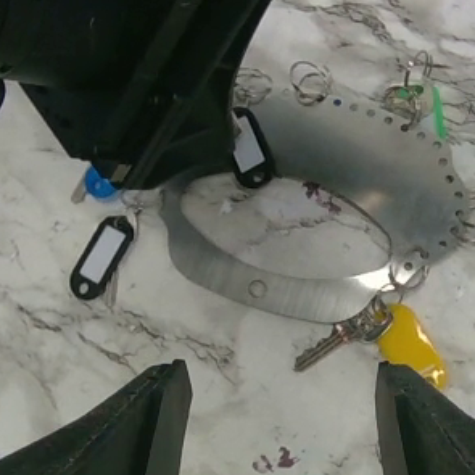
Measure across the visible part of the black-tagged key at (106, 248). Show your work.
True size ≈ 5.0 cm
Edge pixels: (79, 296), (126, 216)
Size in the image = √((126 - 79)² + (296 - 216)²) = 93 px
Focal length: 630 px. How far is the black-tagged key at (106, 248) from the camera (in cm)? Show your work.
Distance = focal length × true size / size in the image = 630 × 5.0 / 93 = 33.9 cm
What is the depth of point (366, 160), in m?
0.324
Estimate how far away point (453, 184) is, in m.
0.314
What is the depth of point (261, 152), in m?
0.332
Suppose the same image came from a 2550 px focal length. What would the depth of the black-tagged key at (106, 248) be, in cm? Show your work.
Distance = focal length × true size / size in the image = 2550 × 5.0 / 93 = 137.1 cm
